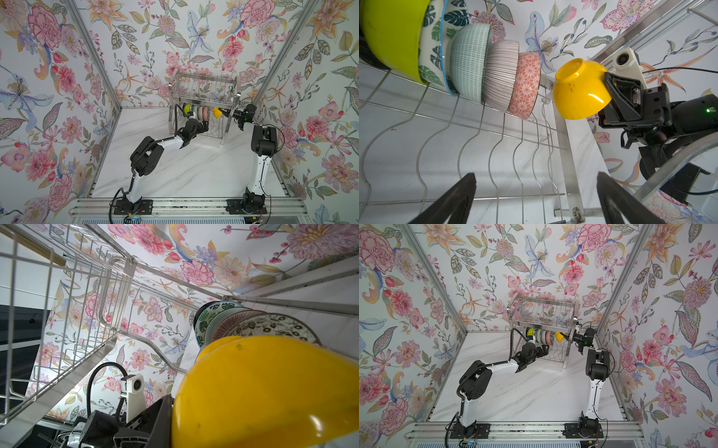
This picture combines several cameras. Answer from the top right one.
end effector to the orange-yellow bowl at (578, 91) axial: 12.4 centimeters
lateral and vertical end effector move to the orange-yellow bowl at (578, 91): right 6.7 centimeters; up 2.4 centimeters
